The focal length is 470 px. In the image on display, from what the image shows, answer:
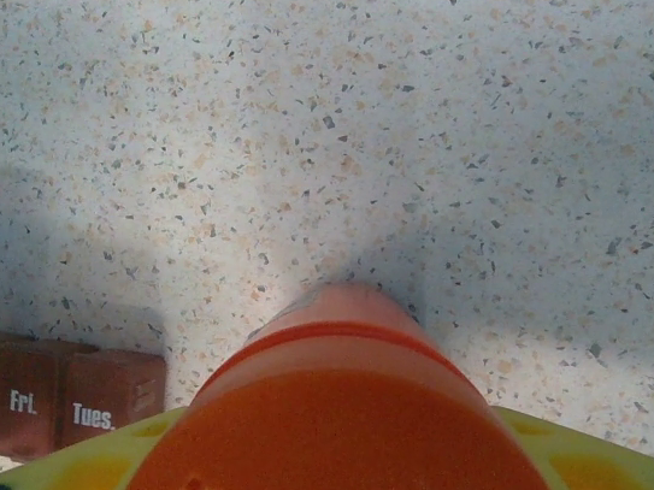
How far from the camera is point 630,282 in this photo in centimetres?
14.0

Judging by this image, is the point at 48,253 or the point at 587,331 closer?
the point at 587,331

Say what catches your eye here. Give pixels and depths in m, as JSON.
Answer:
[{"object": "bottle", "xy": [342, 448], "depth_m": 0.053}]

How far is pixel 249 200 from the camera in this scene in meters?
0.168

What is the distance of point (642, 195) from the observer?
0.140 metres

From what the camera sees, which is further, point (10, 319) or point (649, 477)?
point (10, 319)

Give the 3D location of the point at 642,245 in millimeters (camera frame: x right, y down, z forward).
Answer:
(95, 0, 139)

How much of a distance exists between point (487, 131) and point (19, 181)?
180 millimetres

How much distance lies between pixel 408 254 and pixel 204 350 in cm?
8.1

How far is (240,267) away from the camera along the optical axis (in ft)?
0.552

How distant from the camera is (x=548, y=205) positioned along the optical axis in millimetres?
146

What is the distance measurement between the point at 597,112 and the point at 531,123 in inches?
0.76

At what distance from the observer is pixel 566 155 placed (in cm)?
14.5

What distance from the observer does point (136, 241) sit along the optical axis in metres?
0.178

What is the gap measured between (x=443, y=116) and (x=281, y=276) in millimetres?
76

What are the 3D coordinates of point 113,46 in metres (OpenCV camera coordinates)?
(-0.082, -0.076, 0.183)

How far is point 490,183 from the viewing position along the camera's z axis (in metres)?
0.150

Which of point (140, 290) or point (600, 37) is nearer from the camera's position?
point (600, 37)
